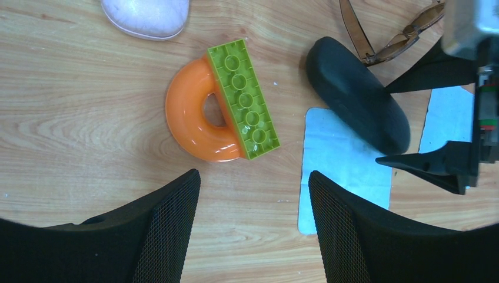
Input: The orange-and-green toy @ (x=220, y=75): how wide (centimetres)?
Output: 8.2cm
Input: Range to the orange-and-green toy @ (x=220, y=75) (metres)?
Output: 0.206m
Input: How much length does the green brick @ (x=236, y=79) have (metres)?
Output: 0.095m
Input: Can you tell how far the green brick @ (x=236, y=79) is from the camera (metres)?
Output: 0.210m
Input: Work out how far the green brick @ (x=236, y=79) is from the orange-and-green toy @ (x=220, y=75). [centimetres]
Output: 1.3cm
